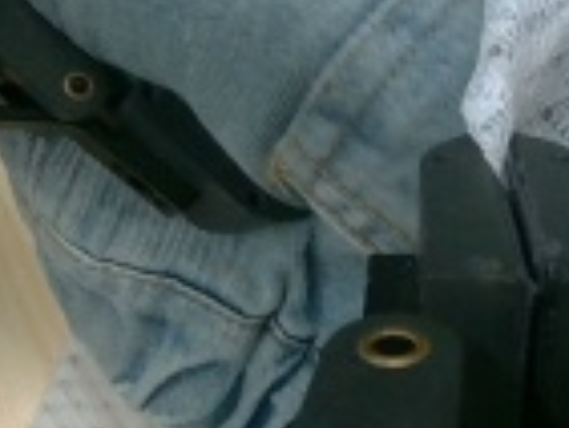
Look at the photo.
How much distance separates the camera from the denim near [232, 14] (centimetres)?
15.3 cm
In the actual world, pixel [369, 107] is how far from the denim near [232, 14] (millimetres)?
31 mm
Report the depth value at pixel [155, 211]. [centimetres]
20.3 cm
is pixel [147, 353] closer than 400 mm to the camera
yes
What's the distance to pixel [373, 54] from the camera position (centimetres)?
13.8 cm
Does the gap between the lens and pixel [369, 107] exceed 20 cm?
no
